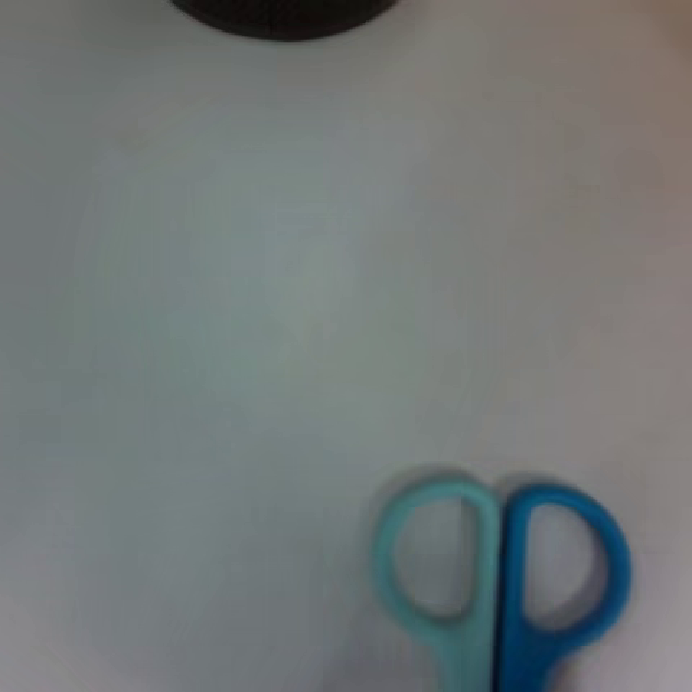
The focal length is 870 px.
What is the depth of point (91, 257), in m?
0.199
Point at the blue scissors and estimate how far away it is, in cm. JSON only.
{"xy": [488, 649], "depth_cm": 18.3}
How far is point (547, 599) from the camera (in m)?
0.185
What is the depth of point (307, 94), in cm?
19.7
